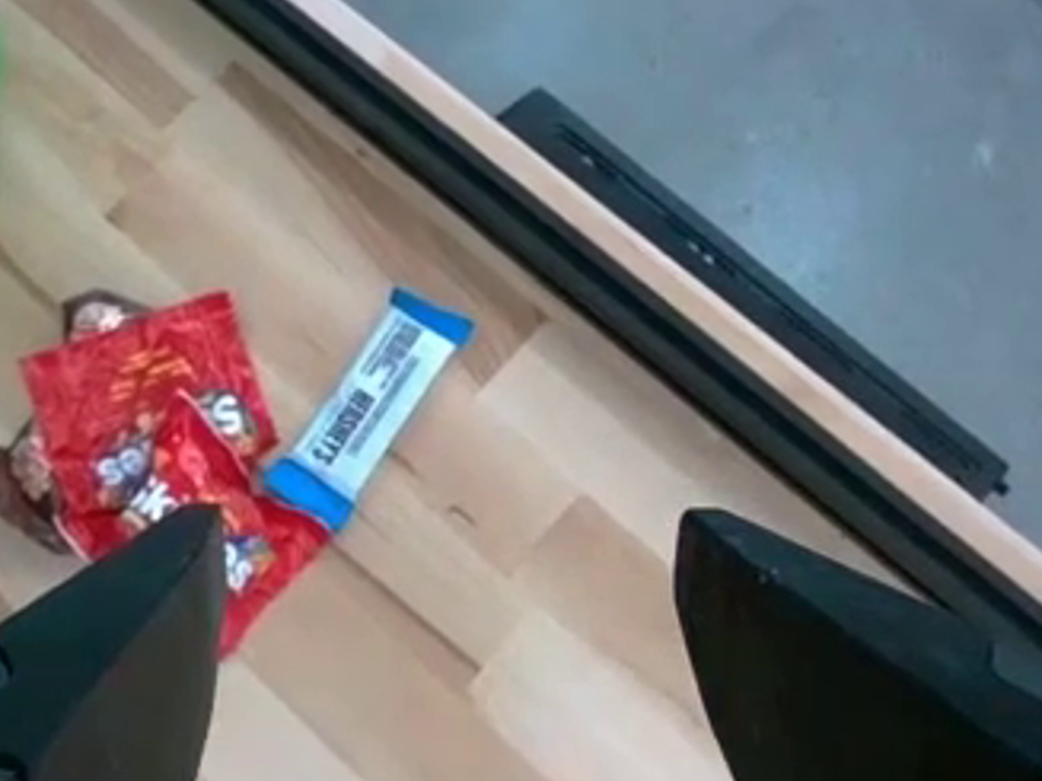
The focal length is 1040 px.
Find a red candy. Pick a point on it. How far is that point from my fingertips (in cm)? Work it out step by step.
Where the fingertips would meet: pixel (482, 565), depth ≈ 10.9 cm
Red candy: pixel (106, 380), depth ≈ 38.5 cm
Forward = object depth − fingertip depth = 38.5 − 10.9 = 27.6 cm
Right of the fingertips ≈ -11.2 cm
Down from the fingertips ≈ -2.1 cm
Straight-line distance = √(forward² + right² + down²) = √(27.6² + (-11.2)² + (-2.1)²) = 29.9 cm
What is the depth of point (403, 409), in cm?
39.1
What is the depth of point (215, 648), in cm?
10.0
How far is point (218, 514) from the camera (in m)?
0.107
